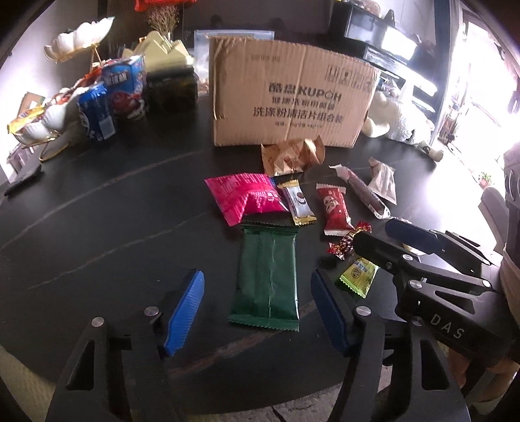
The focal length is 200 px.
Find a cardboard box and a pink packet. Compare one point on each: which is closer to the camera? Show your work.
Cardboard box: at (273, 91), depth ≈ 19.9 cm
Pink packet: at (244, 194), depth ≈ 17.7 cm
Depths: 17.7 < 19.9
Closer: pink packet
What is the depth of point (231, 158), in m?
0.251
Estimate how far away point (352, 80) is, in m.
0.191
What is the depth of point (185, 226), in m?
0.183
